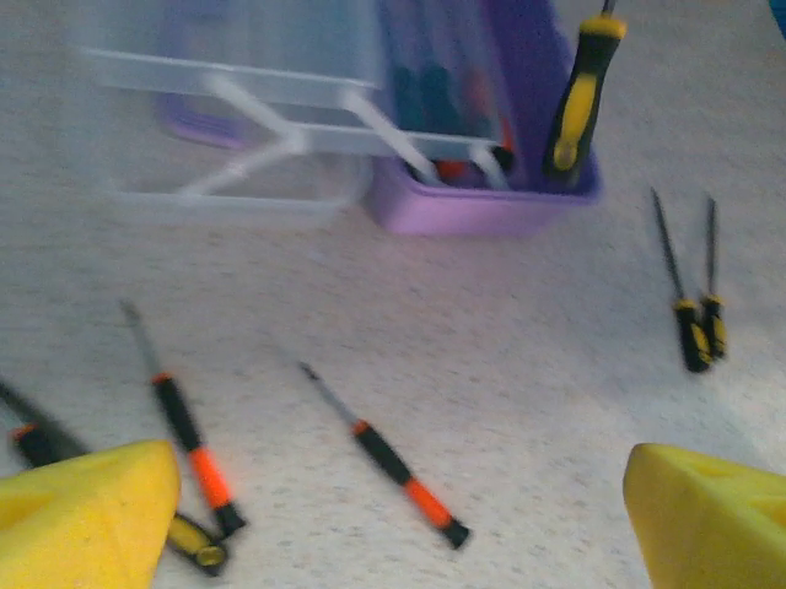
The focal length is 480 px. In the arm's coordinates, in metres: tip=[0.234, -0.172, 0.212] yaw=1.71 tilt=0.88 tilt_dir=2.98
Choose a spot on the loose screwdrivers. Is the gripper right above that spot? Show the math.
Loose screwdrivers: at (396, 463)
Where the gripper would land: (282, 469)
Offset right in the image ≈ 0.065 m
Offset up in the image ≈ 0.004 m
Image right, in the arm's axes = (cos(yaw), sin(yaw)) = (cos(1.71), sin(1.71)) = (-0.139, 0.990)
Image up, in the arm's axes = (-sin(yaw), cos(yaw)) = (-0.990, -0.139)
Move = offset right × image right + offset up × image up = 0.065 × (-0.139, 0.990) + 0.004 × (-0.990, -0.139) = (-0.013, 0.064) m
Goal = tip + move = (0.234, -0.172) + (-0.013, 0.064) = (0.221, -0.108) m
Length of the move = √((-0.013)² + 0.064²) = 0.065 m
Lined up (within 0.02 m)? 0.065 ≥ 0.02, so no
